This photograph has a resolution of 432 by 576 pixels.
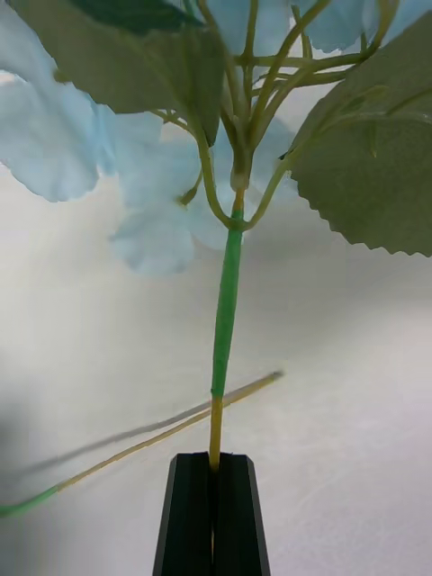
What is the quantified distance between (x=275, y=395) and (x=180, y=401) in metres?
0.055

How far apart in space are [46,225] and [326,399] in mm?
191

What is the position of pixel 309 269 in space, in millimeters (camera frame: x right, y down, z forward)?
(51, -10, 191)

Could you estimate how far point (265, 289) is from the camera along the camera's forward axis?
195 millimetres

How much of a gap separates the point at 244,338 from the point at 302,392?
44mm

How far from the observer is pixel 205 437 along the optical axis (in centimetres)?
20.3

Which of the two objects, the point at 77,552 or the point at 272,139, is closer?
the point at 272,139

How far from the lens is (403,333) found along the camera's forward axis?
186 millimetres

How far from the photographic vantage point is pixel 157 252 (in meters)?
0.202

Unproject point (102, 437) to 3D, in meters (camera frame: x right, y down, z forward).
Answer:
(-0.067, 0.090, 0.211)

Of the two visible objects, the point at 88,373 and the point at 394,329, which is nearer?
the point at 394,329

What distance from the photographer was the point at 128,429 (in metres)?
0.209

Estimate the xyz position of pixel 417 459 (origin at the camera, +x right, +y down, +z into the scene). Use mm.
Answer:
(109, 92, 187)

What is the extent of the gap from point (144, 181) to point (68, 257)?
2.52 inches

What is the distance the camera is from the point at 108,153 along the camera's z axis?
19.6 cm

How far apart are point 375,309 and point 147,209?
13.7 centimetres

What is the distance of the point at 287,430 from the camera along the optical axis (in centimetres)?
19.6

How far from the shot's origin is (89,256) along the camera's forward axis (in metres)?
0.208

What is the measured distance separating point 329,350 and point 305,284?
1.50 inches

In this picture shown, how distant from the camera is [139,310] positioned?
20.5 cm

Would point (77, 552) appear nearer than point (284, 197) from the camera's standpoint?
No
